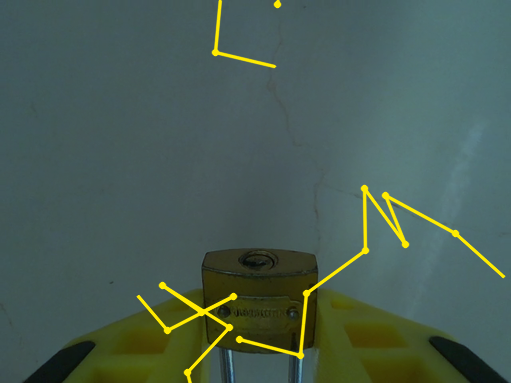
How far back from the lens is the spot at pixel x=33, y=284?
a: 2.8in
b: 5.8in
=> b
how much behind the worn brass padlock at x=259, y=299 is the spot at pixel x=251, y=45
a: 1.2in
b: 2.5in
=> b
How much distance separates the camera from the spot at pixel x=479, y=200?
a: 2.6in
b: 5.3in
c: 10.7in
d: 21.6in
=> b
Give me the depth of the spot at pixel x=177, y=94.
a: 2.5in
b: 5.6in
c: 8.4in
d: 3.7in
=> b
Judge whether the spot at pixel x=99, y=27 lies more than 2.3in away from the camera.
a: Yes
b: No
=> a
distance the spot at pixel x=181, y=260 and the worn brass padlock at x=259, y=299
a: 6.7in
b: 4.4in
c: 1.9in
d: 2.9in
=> d
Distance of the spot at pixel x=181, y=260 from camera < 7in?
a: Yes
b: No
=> a
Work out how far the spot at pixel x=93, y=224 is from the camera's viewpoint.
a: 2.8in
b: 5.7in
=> b
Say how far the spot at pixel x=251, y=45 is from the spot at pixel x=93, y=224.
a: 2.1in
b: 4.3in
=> b
